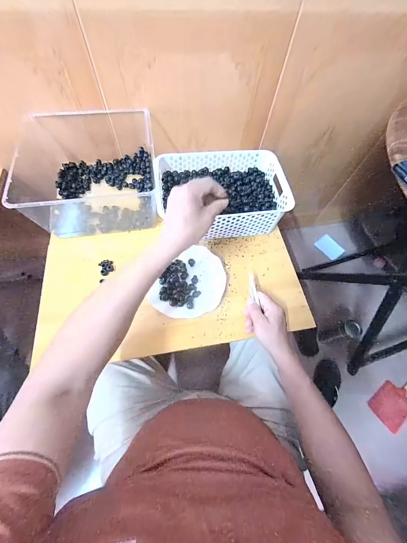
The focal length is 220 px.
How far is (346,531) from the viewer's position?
30.4cm

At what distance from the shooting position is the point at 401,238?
3.424 ft

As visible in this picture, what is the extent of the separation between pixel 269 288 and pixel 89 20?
26.35 inches

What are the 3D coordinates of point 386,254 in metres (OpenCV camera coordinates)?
(0.894, -0.083, 1.099)

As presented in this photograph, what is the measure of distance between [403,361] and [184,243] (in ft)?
3.881

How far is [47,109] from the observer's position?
0.559 metres

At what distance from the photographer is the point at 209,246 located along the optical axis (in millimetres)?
578

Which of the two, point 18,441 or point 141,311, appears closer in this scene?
point 18,441

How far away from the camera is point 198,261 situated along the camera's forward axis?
1.801ft

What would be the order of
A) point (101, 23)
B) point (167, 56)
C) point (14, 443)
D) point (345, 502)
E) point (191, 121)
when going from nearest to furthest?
1. point (14, 443)
2. point (345, 502)
3. point (101, 23)
4. point (167, 56)
5. point (191, 121)

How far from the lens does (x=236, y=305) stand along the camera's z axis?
0.515m

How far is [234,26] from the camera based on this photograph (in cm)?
51.7

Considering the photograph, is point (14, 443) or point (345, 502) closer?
point (14, 443)

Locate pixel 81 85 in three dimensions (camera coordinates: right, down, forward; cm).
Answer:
(-28.7, -44.0, 53.1)

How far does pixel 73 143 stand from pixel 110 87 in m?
0.193

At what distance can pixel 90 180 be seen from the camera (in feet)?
2.139

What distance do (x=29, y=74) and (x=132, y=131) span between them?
0.237 m

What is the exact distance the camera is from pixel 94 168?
26.21 inches

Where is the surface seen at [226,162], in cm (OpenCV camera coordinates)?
(6.1, -28.8, 59.3)

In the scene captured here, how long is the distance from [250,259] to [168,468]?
43.1cm

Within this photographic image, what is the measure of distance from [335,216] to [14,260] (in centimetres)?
134.1

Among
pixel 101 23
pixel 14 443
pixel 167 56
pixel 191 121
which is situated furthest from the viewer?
pixel 191 121
